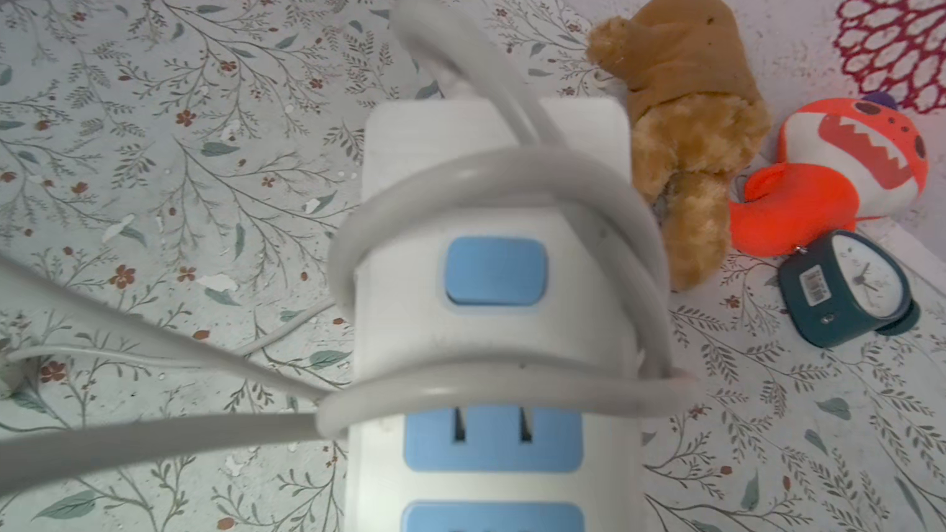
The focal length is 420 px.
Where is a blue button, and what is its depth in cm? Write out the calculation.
Location: (495, 268)
Endpoints: (445, 270), (546, 271)
Size in the image = √((546 - 445)² + (271 - 270)²) = 101 px
Actual size ≈ 1.9 cm
Distance from the camera = focal length · actual size / size in the image = 420 · 1.9 / 101 = 7.9 cm
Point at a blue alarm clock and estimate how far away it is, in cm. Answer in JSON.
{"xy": [843, 284], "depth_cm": 35.3}
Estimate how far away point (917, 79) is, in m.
0.394
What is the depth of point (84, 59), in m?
0.416
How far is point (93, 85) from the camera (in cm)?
40.5
